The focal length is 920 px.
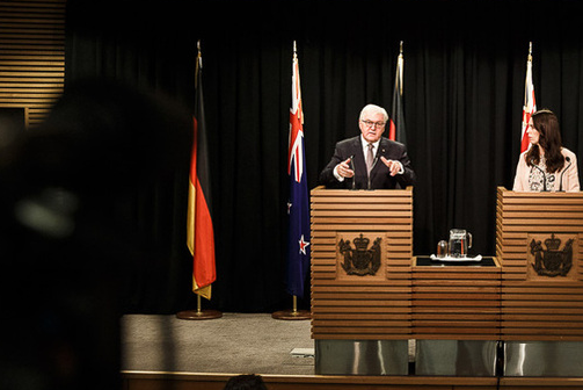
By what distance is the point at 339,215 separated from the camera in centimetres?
577

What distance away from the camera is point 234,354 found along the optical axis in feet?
22.1

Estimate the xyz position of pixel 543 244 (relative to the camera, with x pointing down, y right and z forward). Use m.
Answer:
(0.31, 1.58, 5.69)

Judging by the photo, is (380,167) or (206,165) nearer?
(380,167)

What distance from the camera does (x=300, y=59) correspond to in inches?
328

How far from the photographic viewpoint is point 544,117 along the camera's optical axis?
628 centimetres

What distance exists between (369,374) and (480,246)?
2.64m

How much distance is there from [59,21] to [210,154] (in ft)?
5.81

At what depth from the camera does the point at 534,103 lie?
785 cm

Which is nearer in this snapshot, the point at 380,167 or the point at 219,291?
the point at 380,167

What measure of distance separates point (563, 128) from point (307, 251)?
2.54 metres

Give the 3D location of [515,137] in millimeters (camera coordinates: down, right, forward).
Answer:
(-516, 1998, 8130)

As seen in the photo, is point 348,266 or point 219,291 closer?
point 348,266

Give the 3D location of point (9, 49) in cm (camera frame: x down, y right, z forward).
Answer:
(-128, -246, 853)

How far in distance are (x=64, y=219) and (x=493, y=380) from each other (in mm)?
5354

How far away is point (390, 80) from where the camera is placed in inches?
324

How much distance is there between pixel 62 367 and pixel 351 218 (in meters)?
5.16

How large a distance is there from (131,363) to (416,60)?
774 centimetres

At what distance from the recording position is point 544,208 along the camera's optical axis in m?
5.63

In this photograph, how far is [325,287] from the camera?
5.82 metres

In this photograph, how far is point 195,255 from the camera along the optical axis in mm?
7858
